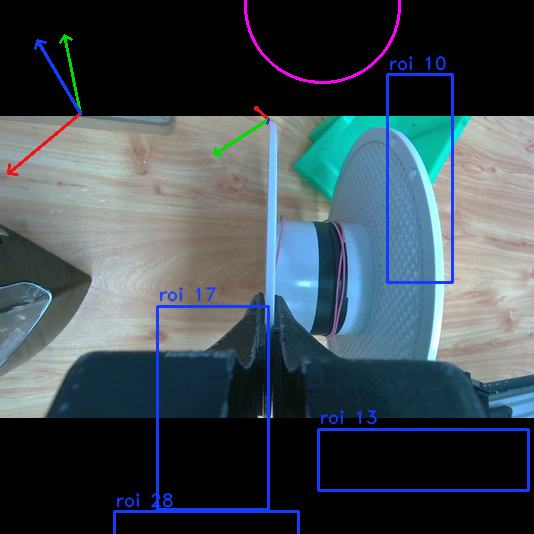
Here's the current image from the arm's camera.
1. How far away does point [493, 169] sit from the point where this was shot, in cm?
44.0 centimetres
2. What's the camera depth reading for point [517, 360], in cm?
52.2 centimetres
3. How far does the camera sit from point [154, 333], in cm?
26.7 centimetres
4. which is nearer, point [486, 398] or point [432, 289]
point [432, 289]
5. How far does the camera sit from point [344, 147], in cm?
32.5 centimetres
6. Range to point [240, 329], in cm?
9.5 centimetres
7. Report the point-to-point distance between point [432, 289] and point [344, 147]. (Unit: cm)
27.2 centimetres
